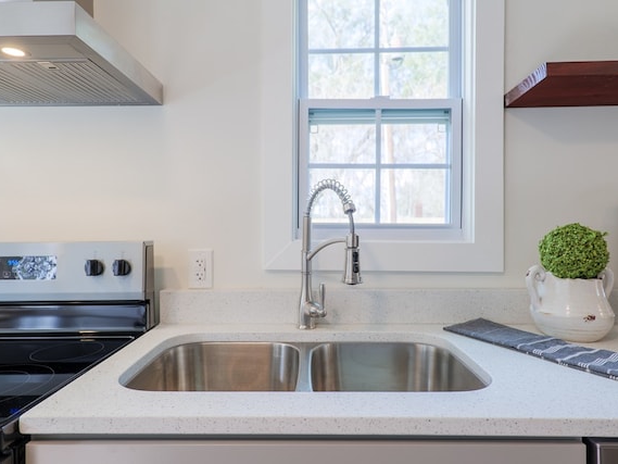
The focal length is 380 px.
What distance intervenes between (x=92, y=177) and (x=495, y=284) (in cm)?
134

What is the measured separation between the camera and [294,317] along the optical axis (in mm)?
1201

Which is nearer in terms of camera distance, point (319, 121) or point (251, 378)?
point (251, 378)

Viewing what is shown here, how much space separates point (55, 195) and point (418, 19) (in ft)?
4.44

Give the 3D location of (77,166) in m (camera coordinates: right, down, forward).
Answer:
(-0.75, -0.21, 1.24)

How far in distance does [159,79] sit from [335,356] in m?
1.03

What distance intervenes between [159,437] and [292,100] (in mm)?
992

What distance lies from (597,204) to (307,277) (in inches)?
37.1

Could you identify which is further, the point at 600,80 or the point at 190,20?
the point at 190,20

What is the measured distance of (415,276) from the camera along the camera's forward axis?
124 centimetres

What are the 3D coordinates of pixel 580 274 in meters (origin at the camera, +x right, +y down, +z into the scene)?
(0.70, 0.11, 1.01)

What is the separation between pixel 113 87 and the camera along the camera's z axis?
1.05 m

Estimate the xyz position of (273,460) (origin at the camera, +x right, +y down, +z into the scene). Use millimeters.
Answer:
(-59, 375, 630)

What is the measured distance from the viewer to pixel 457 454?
2.08ft

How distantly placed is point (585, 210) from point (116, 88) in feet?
4.78

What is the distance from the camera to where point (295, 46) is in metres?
1.29

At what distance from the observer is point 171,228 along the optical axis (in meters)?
1.24

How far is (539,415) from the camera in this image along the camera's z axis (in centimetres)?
63

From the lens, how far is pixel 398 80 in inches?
52.6

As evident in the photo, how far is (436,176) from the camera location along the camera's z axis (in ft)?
4.39

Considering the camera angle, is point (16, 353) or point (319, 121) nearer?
point (16, 353)
